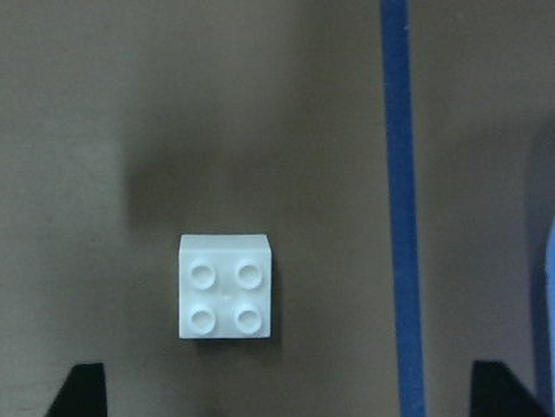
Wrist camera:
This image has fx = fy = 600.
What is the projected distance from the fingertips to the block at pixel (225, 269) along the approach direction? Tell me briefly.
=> The gripper's remaining advance to be level with the block at pixel (225, 269) is 4.9 cm.
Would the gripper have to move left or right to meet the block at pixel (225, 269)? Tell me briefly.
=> To bring the tool in line with the block at pixel (225, 269), nudge it left.
